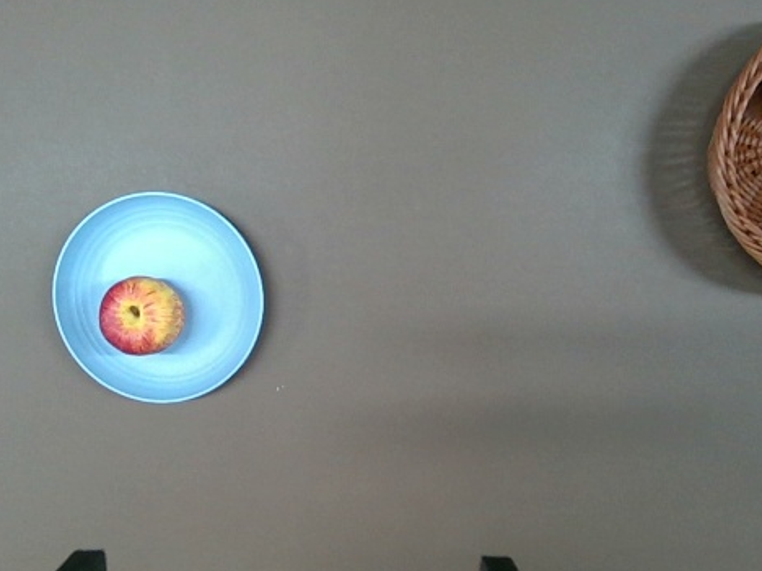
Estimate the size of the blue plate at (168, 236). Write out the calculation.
Physical span ≈ 19.9 cm
Edge pixels: (157, 192), (157, 402)
Span in the image = 402 - 192 = 210 px
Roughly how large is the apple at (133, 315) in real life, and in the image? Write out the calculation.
Physical span ≈ 7.2 cm
Edge pixels: (100, 315), (183, 315)
Span in the image = 183 - 100 = 83 px
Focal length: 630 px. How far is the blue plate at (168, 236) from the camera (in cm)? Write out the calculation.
Distance = focal length · physical span / span in the image = 630 · 19.9 / 210 = 59.7 cm
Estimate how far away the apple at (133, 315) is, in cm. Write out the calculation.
Distance = focal length · physical span / span in the image = 630 · 7.2 / 83 = 54.7 cm
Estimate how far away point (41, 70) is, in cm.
58.2
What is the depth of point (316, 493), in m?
0.653
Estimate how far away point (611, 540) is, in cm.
66.5
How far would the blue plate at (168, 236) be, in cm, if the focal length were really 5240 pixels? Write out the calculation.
Distance = focal length · physical span / span in the image = 5240 · 19.9 / 210 = 496.6 cm
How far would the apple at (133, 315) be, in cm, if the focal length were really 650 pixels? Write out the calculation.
Distance = focal length · physical span / span in the image = 650 · 7.2 / 83 = 56.4 cm
